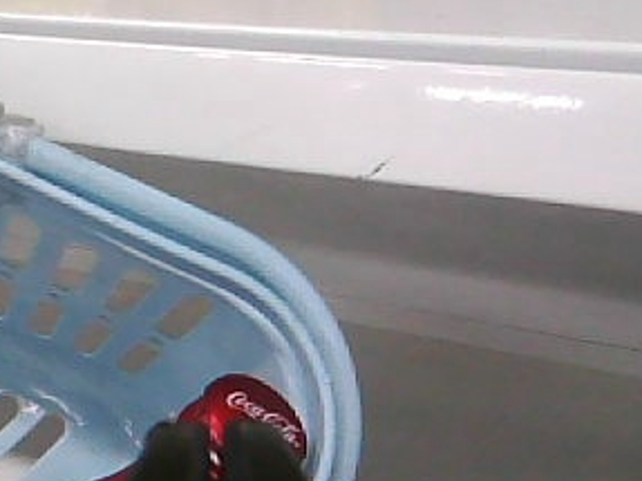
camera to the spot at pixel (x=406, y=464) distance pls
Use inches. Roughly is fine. Close to 23 in.
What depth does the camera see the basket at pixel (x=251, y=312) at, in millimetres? Close to 223 mm.
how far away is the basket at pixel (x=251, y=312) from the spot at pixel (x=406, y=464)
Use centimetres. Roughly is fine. Around 39 cm, point to point.
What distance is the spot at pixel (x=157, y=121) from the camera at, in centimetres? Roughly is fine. 28 cm.
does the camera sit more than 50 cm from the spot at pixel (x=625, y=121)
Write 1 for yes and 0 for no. 0
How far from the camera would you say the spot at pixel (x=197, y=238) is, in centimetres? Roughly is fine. Approximately 22 cm.
